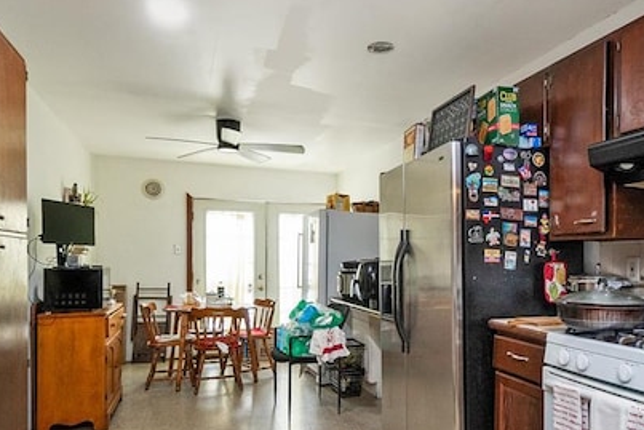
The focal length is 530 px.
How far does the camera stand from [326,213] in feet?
17.3

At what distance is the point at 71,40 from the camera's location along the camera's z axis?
10.4ft

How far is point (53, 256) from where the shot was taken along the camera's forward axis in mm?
4677

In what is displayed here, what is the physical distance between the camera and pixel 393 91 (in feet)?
12.9

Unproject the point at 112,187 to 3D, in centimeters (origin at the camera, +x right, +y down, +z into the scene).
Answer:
(-251, -32, 670)

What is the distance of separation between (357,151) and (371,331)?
236cm

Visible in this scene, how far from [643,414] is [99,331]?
3.52 meters

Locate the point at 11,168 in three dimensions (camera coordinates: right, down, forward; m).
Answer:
(-1.32, -0.20, 2.43)

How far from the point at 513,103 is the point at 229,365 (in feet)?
14.7

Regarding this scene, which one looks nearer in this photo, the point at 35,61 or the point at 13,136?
the point at 13,136

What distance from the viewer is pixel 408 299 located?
2.88 m

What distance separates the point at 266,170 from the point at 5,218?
499cm

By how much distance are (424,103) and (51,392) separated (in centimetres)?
344

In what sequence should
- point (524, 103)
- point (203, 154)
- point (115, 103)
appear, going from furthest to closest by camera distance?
point (203, 154)
point (115, 103)
point (524, 103)

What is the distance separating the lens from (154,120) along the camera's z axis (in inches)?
195

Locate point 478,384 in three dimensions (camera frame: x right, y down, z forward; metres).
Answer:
(0.76, 0.82, 2.46)

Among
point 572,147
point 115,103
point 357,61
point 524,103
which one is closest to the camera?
point 572,147

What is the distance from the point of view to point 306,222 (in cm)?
616

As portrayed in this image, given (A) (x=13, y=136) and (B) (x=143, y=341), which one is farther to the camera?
(B) (x=143, y=341)

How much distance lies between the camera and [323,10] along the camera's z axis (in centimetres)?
266

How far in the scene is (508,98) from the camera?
104 inches

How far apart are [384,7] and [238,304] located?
16.7 feet

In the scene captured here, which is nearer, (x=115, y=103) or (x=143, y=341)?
(x=115, y=103)
